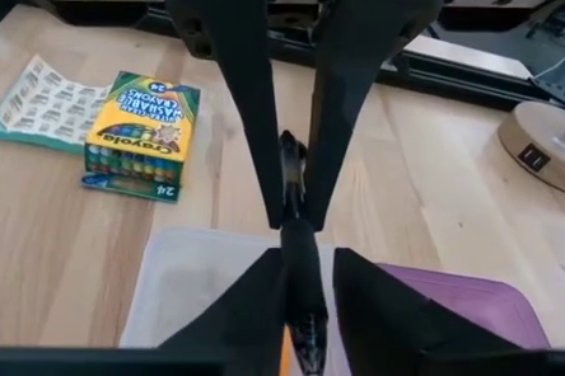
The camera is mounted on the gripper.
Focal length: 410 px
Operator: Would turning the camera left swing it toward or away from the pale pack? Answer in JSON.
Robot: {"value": "toward"}
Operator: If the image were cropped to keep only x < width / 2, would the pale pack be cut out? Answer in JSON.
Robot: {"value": "no"}
